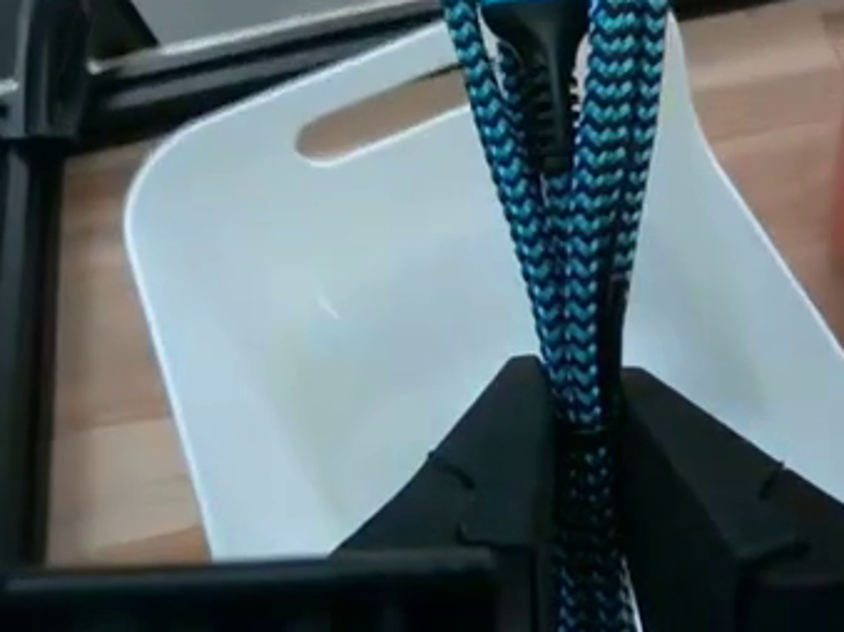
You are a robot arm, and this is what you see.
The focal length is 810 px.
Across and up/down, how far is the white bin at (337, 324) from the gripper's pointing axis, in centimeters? left: 6.4, down: 4.6
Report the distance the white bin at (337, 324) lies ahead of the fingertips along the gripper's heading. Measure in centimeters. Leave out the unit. 12.3
